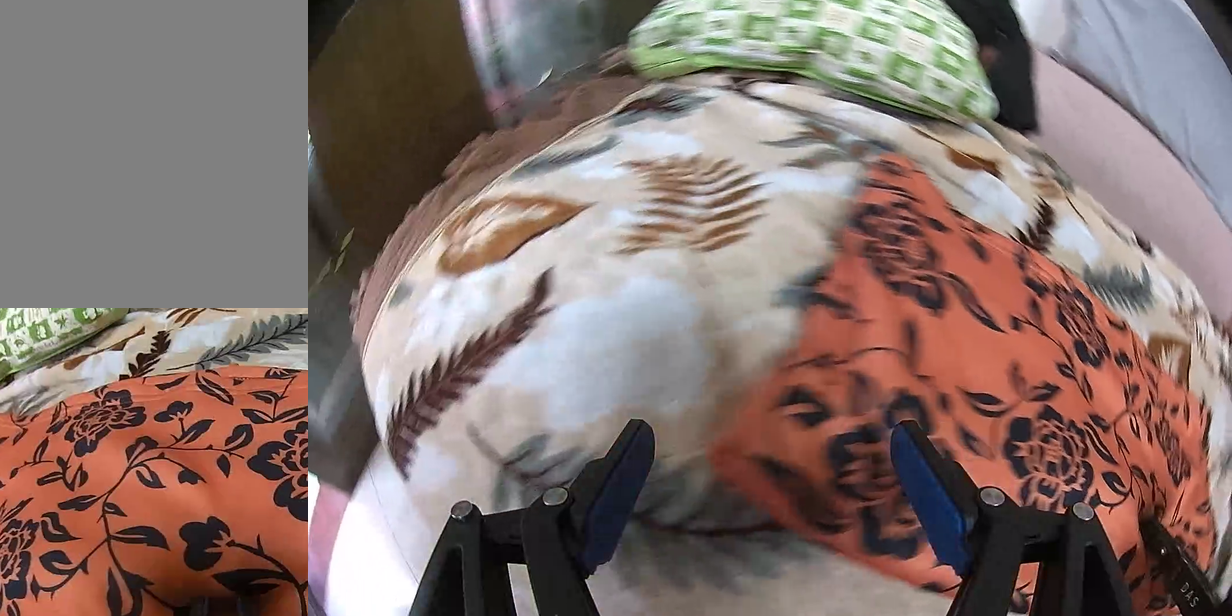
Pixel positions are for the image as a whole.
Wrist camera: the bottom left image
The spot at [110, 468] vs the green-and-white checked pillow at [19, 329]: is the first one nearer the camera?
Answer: yes
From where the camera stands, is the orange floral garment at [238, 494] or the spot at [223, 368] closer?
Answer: the orange floral garment at [238, 494]
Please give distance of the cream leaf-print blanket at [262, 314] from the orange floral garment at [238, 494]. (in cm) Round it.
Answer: approximately 29 cm
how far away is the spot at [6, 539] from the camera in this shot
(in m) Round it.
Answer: approximately 0.19 m
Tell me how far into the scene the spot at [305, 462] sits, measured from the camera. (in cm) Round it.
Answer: approximately 14 cm
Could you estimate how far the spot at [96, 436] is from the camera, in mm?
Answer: approximately 222 mm
